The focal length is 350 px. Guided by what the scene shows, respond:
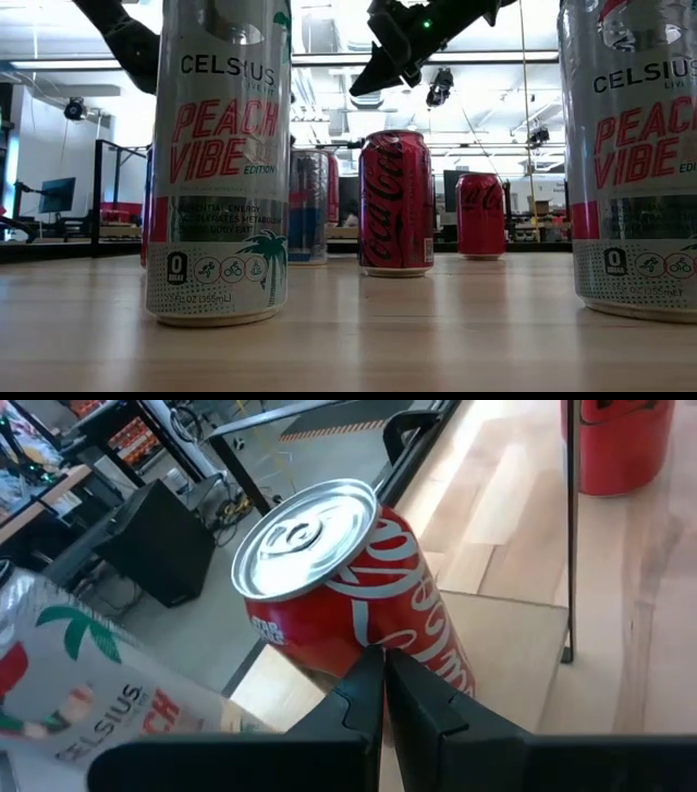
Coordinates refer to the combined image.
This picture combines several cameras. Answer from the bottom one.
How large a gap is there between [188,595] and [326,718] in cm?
227.6

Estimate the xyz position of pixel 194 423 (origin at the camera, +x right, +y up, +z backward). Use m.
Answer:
(-1.340, 1.498, -2.980)

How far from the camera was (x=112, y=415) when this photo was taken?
2.421 metres

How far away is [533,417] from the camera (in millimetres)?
387

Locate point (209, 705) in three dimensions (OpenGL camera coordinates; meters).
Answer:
(-0.075, -0.056, -0.185)

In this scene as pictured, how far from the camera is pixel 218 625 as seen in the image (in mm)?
1860

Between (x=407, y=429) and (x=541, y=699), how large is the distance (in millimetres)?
394

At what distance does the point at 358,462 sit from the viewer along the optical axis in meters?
2.338

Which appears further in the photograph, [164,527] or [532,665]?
[164,527]

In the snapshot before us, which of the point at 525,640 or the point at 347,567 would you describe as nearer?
the point at 347,567

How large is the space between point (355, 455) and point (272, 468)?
850 mm

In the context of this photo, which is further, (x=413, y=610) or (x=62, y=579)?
(x=62, y=579)

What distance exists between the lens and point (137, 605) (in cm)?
242.2

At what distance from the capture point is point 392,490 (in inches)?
15.65

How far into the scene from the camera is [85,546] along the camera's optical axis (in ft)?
6.483

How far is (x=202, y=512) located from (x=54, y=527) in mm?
974

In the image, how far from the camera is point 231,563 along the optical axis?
2226 mm
